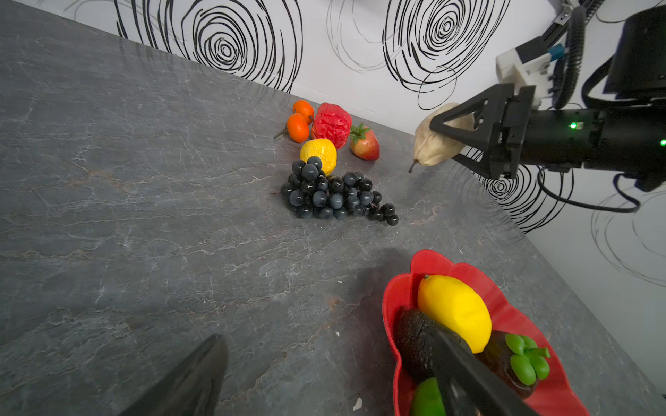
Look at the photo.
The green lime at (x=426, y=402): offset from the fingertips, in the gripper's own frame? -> Using the gripper's own axes, the move from the fingertips to the green lime at (x=426, y=402) is 6.9cm to the right, 10.3cm down and 2.8cm forward.
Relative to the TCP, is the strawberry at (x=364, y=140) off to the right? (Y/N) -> Y
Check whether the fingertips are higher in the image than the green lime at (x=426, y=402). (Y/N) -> Y.
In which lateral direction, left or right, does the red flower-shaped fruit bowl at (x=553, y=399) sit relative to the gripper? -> Should be right.
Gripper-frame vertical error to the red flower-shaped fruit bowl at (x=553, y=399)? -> The gripper should go 19.6cm down.
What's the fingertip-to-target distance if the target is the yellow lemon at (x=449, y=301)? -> Around 19.1cm, I'd say.
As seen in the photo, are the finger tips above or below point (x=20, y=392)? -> In the photo, the finger tips are above point (x=20, y=392).
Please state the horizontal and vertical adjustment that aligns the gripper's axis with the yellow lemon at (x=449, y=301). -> It's 12.1cm to the right and 9.7cm down in the gripper's frame.
